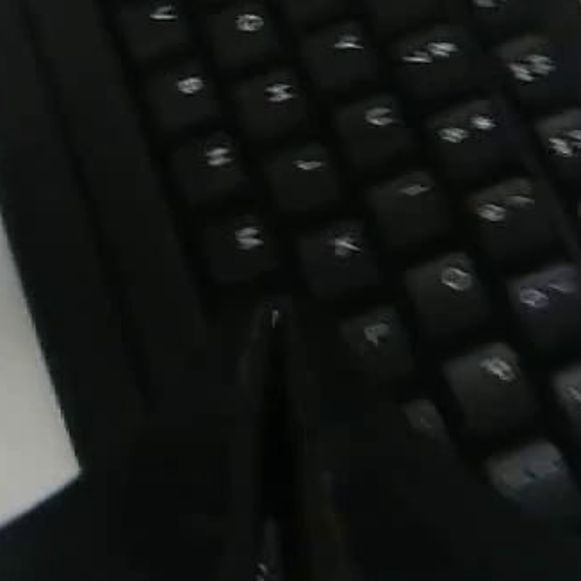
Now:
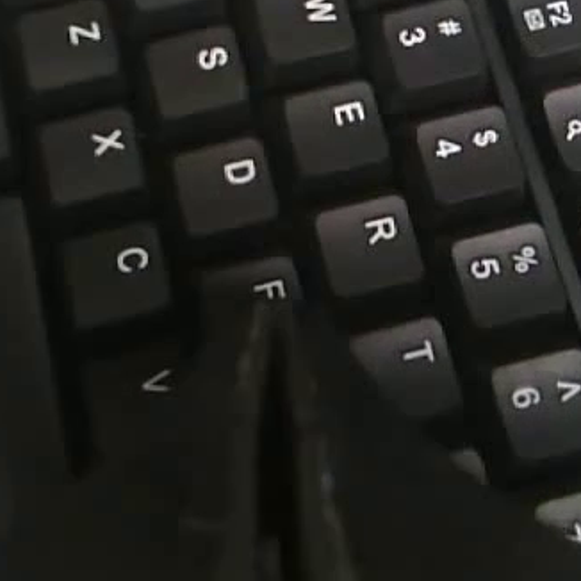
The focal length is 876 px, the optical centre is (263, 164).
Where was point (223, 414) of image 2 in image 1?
on the gripper
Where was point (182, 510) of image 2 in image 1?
on the gripper
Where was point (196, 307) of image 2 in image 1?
out of view
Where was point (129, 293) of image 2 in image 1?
out of view
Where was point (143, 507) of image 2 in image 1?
on the gripper
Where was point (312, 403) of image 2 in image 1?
on the gripper
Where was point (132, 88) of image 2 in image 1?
out of view
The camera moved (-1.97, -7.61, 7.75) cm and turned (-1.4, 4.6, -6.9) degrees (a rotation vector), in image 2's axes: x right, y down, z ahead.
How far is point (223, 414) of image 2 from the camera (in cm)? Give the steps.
Match in image 1: it moves with the camera, so can't triangulate
Depth by eye ≈ 8.4 cm
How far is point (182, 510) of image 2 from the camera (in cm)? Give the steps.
Match in image 1: it moves with the camera, so can't triangulate
Depth by eye ≈ 6.5 cm
